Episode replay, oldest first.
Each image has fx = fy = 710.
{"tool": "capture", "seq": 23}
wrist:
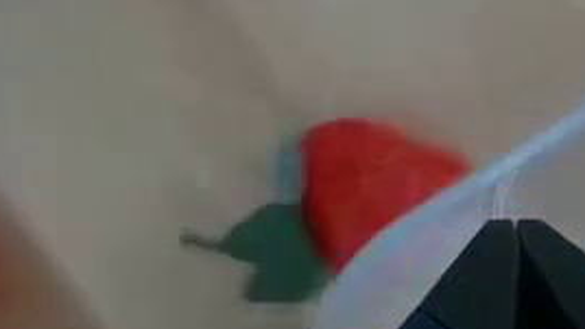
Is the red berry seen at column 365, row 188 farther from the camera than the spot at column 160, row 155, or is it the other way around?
spot at column 160, row 155
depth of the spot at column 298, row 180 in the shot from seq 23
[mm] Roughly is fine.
159
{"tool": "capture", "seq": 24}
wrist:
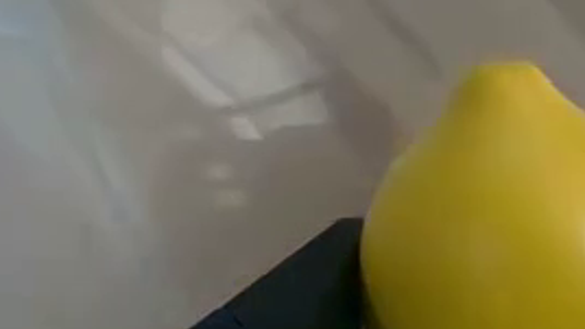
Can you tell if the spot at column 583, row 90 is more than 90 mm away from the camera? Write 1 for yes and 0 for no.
1
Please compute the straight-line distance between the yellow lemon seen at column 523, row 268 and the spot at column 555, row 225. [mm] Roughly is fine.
6
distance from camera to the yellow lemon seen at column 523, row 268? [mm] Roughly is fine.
76
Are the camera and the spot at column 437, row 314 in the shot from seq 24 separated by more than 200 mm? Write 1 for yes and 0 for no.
0
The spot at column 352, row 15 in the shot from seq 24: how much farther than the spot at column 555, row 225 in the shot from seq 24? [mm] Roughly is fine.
49
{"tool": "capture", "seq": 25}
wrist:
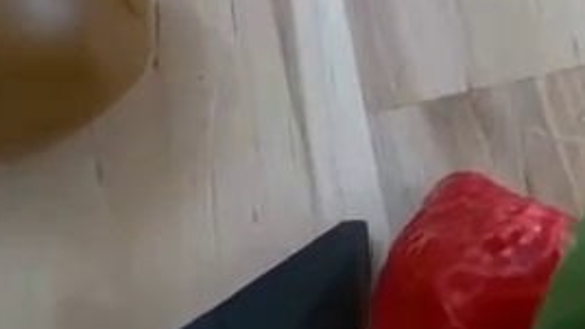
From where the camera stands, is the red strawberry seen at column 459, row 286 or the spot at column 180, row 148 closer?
red strawberry seen at column 459, row 286
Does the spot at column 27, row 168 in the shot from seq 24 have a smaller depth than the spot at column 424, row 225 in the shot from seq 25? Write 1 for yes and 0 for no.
0
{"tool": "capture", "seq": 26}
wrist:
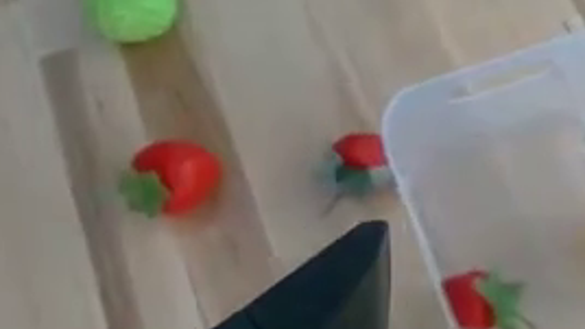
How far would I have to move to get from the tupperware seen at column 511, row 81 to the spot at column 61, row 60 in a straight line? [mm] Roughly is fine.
260
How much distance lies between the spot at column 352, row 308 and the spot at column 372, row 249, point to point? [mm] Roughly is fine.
14
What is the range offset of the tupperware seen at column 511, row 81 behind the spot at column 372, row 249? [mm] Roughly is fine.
312
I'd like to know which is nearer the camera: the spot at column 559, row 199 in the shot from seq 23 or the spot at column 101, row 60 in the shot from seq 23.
spot at column 559, row 199 in the shot from seq 23
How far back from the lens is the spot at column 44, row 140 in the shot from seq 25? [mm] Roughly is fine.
113
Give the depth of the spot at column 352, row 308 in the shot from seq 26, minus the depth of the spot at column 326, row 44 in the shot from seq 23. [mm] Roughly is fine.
-70
